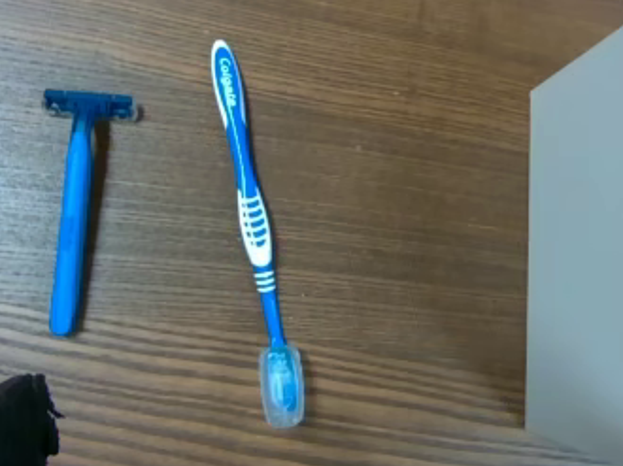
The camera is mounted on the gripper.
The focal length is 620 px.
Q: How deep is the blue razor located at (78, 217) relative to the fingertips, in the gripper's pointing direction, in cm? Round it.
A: The approach depth from the fingertips to the blue razor located at (78, 217) is about 17 centimetres.
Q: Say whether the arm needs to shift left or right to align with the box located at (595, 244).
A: The box located at (595, 244) is positioned to the gripper's right.
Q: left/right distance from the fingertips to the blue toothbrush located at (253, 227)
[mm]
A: Seen from the wrist camera, the blue toothbrush located at (253, 227) is offset from the fingertips by 44 millimetres left.
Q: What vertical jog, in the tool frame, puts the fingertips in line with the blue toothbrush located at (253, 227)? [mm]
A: The gripper's vertical error to the blue toothbrush located at (253, 227), expressed in its own frame, is 70 millimetres down.
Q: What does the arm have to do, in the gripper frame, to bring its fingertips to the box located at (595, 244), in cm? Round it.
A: Using the gripper's own axes, the move from the fingertips to the box located at (595, 244) is 11 centimetres right, 6 centimetres down and 16 centimetres forward.
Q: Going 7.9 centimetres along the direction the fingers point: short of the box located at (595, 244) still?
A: yes
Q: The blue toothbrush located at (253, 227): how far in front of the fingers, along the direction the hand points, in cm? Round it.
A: The gripper's remaining advance to be level with the blue toothbrush located at (253, 227) is 18 centimetres.
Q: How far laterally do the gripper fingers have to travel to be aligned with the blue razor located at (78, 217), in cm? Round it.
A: The side-to-side move that centers the gripper on the blue razor located at (78, 217) is 12 centimetres left.
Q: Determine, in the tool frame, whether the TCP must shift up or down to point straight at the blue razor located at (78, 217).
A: In the end effector's frame, the vertical direction toward the blue razor located at (78, 217) is down.
